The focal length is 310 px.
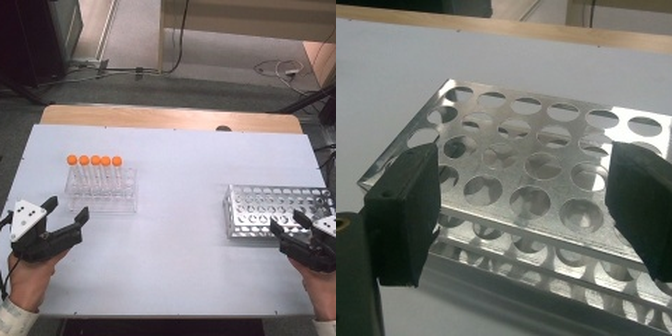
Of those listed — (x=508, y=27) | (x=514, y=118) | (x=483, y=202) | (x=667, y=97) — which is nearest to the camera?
(x=483, y=202)

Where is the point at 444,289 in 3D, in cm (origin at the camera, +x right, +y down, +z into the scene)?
(-3.7, 7.5, 18.8)

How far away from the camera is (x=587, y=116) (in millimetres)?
183

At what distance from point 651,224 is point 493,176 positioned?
0.275 feet

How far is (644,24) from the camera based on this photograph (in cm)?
198.7

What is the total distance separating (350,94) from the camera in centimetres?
34.4

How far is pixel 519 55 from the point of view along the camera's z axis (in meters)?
0.385

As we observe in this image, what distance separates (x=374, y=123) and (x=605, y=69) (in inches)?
10.30

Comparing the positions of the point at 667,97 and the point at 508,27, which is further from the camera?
the point at 508,27

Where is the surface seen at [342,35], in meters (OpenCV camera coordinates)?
(-0.245, -0.201, 0.457)

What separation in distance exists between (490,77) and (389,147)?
0.693ft

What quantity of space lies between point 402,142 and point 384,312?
102 millimetres

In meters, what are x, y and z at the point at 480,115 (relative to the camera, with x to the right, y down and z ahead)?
(-0.014, -0.032, 0.186)

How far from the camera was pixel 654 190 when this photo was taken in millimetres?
80

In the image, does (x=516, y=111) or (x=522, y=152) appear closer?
(x=522, y=152)

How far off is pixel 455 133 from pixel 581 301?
0.389 feet

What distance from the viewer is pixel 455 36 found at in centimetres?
43.2

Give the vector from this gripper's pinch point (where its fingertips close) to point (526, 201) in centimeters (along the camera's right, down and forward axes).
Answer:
(0.2, 0.9, 3.0)

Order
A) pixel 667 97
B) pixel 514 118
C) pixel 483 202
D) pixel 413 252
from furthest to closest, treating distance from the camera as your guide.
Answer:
pixel 667 97
pixel 514 118
pixel 483 202
pixel 413 252

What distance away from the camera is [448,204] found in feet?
0.469

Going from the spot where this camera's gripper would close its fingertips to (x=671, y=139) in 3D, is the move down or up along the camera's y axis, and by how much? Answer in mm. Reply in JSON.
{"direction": "up", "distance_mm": 22}

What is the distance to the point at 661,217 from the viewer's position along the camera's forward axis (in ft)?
0.252

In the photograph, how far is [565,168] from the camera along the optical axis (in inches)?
5.99

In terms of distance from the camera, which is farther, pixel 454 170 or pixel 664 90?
pixel 664 90

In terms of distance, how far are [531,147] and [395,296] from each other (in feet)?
0.406

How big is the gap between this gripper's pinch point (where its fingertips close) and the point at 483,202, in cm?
3.9

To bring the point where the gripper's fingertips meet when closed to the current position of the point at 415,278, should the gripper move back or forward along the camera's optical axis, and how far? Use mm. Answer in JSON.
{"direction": "back", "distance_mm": 35}
